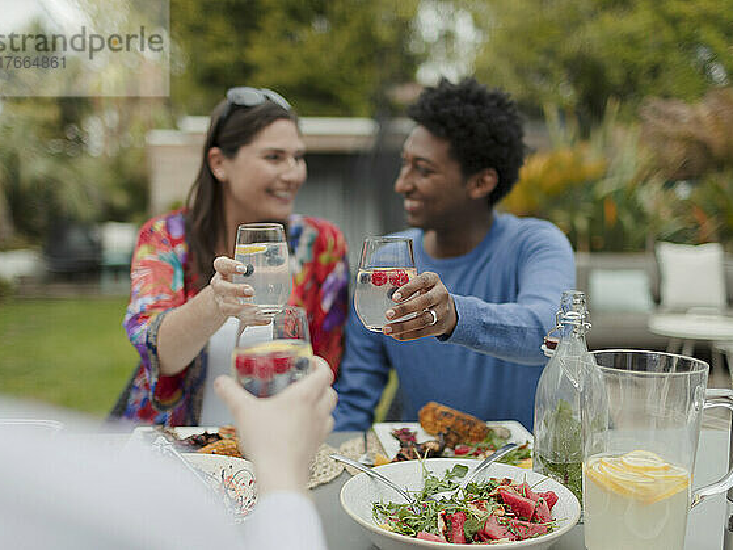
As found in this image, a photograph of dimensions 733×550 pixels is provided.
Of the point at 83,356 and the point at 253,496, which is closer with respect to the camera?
the point at 253,496

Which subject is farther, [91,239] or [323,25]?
[323,25]

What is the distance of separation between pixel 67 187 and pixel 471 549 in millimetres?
8317

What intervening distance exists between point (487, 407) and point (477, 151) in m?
0.73

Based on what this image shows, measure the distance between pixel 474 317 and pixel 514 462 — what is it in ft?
0.94

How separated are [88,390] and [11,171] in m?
1.83

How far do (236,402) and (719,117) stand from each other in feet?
29.5

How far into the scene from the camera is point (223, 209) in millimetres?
2140

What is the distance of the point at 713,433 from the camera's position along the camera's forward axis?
5.20 feet

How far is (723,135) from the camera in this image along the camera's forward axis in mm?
8379

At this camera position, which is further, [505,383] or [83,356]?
[83,356]

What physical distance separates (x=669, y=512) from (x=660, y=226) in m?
7.77

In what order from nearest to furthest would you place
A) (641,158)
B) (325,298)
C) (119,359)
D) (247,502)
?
(247,502)
(325,298)
(119,359)
(641,158)

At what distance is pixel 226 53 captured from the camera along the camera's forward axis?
16.4 metres

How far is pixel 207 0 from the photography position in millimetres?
15841

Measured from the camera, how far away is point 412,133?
7.03ft

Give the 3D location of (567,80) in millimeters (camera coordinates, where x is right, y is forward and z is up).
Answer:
(4401, 15973, 4257)

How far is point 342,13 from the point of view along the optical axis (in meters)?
16.4

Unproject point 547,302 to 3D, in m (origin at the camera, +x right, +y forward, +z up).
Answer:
(0.41, 1.66, -0.06)

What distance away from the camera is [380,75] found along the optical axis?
15.8 meters

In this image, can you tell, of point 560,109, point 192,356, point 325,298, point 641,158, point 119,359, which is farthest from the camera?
point 560,109

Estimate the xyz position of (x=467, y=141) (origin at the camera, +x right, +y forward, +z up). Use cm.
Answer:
(29, 209, 38)

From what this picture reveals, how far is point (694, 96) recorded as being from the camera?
1258 cm
